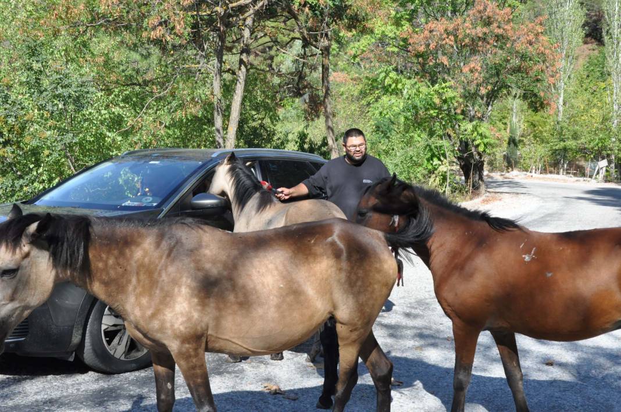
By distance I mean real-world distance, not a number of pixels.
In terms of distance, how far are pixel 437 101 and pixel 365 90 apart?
4389mm

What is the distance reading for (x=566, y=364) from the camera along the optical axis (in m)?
5.72

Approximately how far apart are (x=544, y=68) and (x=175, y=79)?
15428 millimetres

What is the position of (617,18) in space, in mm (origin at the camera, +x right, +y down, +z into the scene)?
(25980, -15859, 47219)

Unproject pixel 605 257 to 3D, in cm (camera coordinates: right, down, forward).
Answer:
(204, 36, 385)

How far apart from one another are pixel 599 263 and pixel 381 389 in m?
1.79

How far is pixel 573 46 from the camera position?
179 ft

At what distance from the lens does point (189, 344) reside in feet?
10.8

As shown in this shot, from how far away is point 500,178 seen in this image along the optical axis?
4356 centimetres

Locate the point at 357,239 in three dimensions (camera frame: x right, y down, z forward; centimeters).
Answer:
(32, 23, 382)

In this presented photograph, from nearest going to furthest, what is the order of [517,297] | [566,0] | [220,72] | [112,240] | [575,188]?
1. [112,240]
2. [517,297]
3. [220,72]
4. [575,188]
5. [566,0]

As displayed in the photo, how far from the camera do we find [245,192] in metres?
5.68

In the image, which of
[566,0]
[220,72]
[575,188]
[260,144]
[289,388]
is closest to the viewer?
[289,388]

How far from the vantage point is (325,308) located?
12.0 feet

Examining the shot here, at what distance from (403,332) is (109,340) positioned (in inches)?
134

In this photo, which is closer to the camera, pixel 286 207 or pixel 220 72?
pixel 286 207

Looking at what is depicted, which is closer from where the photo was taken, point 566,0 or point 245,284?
point 245,284

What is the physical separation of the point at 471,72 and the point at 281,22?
8.22m

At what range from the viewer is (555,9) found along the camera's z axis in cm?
5338

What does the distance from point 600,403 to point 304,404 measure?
8.16 ft

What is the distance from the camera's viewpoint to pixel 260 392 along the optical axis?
4.86 meters

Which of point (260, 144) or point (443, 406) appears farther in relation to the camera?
point (260, 144)

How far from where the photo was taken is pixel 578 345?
641cm
